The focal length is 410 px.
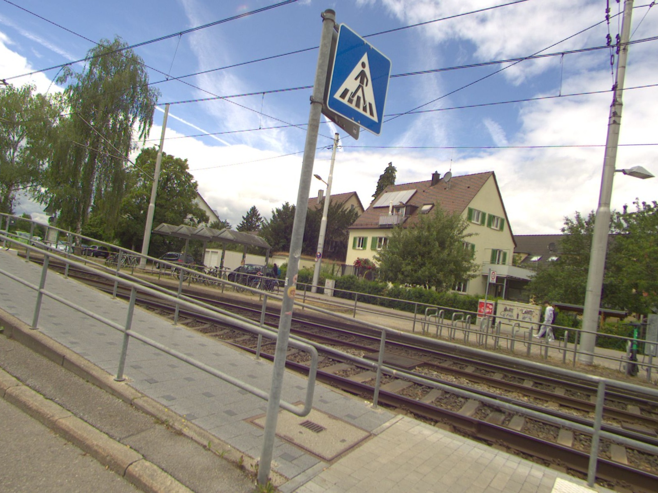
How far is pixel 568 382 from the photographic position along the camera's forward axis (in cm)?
881

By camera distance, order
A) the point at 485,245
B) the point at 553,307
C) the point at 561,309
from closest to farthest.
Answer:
1. the point at 553,307
2. the point at 561,309
3. the point at 485,245

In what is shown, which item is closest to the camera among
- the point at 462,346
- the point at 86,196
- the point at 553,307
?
the point at 462,346

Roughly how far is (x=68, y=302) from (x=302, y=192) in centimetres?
552

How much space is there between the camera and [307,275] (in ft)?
99.5

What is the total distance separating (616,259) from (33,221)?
27924 millimetres

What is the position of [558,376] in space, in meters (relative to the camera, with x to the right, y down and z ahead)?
(5.08, 2.79, 9.21)

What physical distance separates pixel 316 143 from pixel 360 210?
50271 mm

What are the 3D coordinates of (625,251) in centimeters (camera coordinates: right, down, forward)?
(1820, 33, 2599)

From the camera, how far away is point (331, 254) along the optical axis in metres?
48.0

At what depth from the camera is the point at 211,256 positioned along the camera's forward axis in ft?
139

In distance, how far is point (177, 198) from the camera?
53.2m

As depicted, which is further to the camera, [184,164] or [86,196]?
[184,164]

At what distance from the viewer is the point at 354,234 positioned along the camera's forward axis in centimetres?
4267

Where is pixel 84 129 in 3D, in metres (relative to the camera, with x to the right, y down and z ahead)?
(-16.09, -7.39, 26.07)

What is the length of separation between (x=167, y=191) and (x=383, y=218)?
2571cm

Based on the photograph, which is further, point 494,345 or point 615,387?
point 494,345

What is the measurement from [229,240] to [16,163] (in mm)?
29303

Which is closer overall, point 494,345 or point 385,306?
point 494,345

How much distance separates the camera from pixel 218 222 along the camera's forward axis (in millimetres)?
62231

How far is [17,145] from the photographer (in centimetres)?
3442

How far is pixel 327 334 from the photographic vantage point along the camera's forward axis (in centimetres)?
1146

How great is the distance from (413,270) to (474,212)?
12.1 m
